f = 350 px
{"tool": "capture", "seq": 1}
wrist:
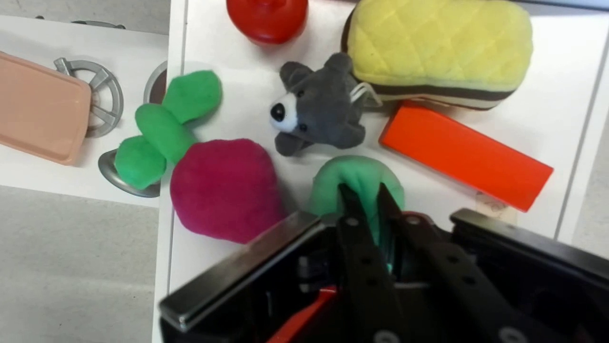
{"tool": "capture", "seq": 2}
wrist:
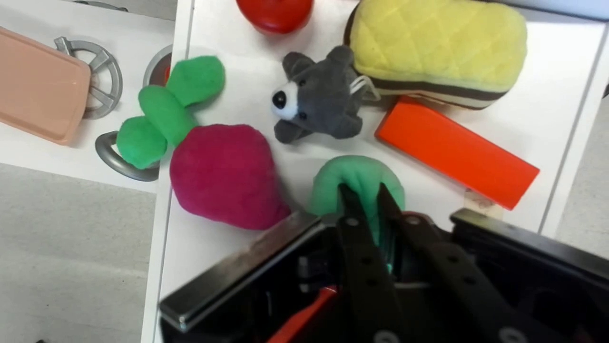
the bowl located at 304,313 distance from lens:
4.6 inches
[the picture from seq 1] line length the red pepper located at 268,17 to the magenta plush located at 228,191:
3.5 inches
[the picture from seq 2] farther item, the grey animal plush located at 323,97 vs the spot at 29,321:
The spot at 29,321
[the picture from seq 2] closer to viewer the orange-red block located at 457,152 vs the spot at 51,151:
The orange-red block located at 457,152
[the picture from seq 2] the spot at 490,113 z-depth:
8.4 inches
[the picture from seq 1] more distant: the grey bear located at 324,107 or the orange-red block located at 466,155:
The orange-red block
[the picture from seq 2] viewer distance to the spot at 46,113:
23.5 inches
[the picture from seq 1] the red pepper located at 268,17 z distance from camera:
6.4 inches
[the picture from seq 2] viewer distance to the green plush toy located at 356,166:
7.1 inches
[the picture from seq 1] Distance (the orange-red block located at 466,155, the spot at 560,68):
2.9 inches
